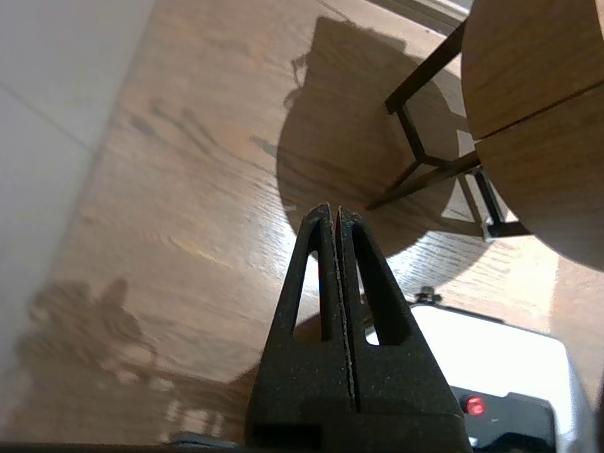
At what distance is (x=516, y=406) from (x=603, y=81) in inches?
20.91

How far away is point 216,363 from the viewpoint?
0.853 m

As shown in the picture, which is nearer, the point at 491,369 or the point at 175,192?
the point at 491,369

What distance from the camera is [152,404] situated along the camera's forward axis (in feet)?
2.742

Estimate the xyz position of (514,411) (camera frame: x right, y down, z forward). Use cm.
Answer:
(33.1, 28.7, 62.9)

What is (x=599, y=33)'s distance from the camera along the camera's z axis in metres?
0.276

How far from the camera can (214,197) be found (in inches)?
34.72

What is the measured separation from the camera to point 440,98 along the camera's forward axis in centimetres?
99.2

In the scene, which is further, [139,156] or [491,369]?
[139,156]

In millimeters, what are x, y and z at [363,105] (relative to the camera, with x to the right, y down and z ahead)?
(144, -282, 957)

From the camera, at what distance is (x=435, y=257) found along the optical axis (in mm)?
936

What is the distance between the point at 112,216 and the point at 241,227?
266mm

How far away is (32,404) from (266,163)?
68.6 cm

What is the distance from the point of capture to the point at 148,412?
83.4cm

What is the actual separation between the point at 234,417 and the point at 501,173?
0.720 metres

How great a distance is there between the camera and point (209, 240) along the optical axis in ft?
2.867

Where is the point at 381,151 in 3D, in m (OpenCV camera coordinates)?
(0.183, -0.172, 0.950)

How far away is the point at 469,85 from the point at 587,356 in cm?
88.3

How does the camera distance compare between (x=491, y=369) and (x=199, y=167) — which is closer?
(x=491, y=369)

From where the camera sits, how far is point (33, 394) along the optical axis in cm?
80.7

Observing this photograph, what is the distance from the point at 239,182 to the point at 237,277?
20.7 cm
